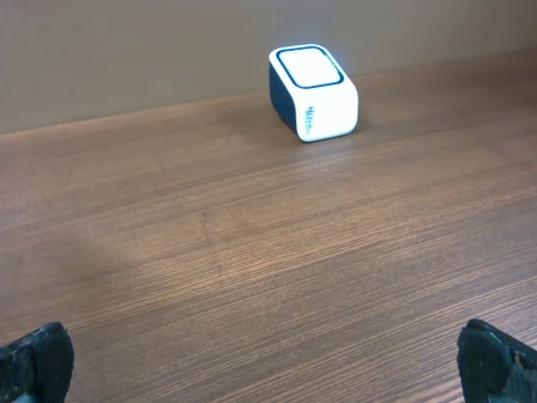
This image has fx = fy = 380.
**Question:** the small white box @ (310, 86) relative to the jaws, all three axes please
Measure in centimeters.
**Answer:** 5.3 to the right, 0.4 up and 41.5 forward

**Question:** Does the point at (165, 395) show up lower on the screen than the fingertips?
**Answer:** yes

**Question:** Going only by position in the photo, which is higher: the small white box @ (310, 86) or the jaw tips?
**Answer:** the small white box @ (310, 86)

